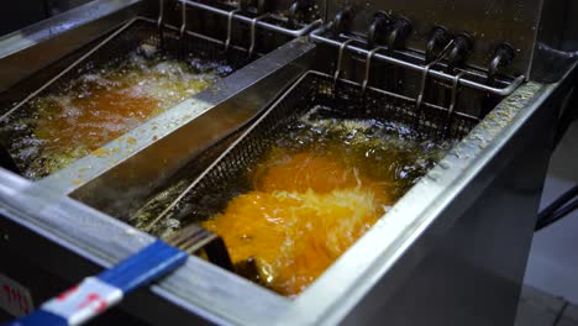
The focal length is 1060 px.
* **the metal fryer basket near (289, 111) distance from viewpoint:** 117 cm.
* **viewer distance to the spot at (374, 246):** 88 cm.
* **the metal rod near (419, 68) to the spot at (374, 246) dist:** 29 cm.
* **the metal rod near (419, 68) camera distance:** 111 cm.
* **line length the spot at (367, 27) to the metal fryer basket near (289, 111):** 13 cm.
